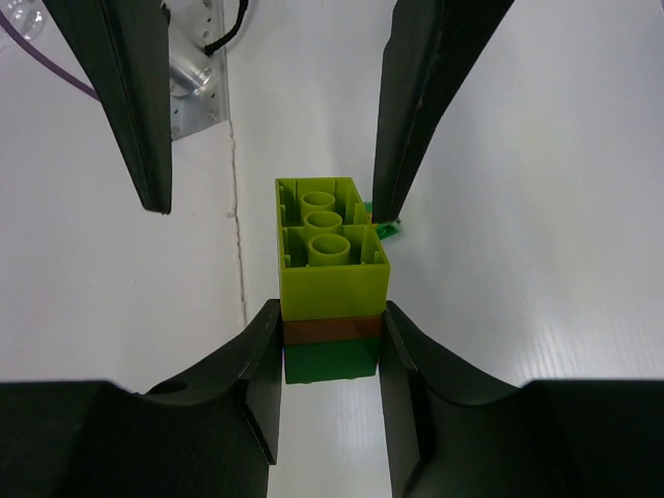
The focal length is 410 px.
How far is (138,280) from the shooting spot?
0.50 meters

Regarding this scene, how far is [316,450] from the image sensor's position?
0.38 meters

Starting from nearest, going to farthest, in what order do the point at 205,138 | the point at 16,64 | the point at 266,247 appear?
the point at 266,247 < the point at 205,138 < the point at 16,64

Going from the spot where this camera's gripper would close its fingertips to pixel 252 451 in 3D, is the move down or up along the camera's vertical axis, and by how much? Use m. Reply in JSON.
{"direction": "down", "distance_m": 0.019}

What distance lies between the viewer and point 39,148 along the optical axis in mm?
640

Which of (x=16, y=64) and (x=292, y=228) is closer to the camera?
(x=292, y=228)

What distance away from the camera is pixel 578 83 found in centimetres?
35.2

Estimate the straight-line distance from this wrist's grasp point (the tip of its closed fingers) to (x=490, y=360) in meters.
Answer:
0.23

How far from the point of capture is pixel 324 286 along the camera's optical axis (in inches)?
4.62

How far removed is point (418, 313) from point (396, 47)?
273mm

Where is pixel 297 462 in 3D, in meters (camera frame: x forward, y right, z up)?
(0.380, -0.040, -0.195)

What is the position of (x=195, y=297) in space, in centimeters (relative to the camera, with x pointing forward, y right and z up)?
(46.0, -16.3, -4.9)

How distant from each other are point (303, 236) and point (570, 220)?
0.28 metres

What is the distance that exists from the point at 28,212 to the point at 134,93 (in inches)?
26.23

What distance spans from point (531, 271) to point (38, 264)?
641 mm

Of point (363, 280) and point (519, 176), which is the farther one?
point (519, 176)

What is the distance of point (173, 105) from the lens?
1.750 ft

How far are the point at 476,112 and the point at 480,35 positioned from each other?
308mm

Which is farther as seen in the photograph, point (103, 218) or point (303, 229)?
point (103, 218)

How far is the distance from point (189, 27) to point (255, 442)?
55.4cm

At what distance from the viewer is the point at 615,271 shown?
313 mm

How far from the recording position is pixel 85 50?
0.09 m

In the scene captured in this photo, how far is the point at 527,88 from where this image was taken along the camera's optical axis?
0.37 metres

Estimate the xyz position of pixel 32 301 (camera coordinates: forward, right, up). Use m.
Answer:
(0.570, -0.433, -0.067)

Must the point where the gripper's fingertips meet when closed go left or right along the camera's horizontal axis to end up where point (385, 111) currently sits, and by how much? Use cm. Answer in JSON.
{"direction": "right", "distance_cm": 1.8}

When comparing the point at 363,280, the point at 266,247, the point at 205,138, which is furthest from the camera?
the point at 205,138

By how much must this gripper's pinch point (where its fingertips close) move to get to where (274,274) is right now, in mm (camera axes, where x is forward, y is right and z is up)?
(282, -66, 0)
